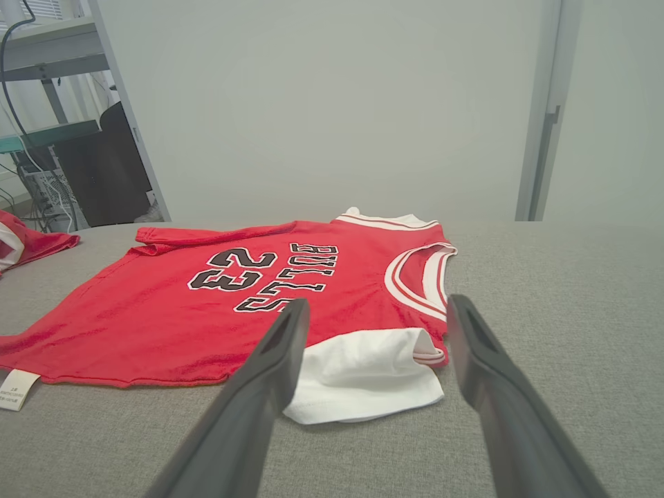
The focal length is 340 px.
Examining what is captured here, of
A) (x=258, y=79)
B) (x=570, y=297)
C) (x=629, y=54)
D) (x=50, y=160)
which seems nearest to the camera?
(x=570, y=297)

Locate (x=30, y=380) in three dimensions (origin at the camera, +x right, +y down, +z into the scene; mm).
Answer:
(-254, 111, 303)

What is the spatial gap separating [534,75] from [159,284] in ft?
2.53

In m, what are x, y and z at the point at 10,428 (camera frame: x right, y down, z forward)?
(-0.253, 0.141, 0.277)

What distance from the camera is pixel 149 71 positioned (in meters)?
0.91

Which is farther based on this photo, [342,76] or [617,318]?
[342,76]

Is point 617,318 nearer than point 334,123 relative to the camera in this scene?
Yes

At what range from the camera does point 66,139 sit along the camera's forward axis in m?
1.54

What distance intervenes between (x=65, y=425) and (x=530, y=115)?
87.2 centimetres

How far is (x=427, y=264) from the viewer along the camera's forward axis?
0.38 metres

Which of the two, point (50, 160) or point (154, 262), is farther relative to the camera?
point (50, 160)

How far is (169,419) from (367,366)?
6.01 inches

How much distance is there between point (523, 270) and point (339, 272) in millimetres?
207

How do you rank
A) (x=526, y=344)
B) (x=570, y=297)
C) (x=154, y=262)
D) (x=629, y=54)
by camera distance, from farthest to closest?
1. (x=629, y=54)
2. (x=154, y=262)
3. (x=570, y=297)
4. (x=526, y=344)

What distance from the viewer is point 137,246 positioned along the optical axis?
21.78 inches

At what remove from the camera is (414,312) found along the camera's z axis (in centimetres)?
29.1

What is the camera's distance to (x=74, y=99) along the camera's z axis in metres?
2.77

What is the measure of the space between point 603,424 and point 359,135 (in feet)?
2.46

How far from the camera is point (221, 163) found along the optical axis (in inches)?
37.97

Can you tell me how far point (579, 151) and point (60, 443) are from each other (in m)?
0.93

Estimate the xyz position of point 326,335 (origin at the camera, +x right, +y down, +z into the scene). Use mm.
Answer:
(-4, 74, 290)

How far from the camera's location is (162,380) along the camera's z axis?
28.0cm

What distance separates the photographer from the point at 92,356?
0.32 metres
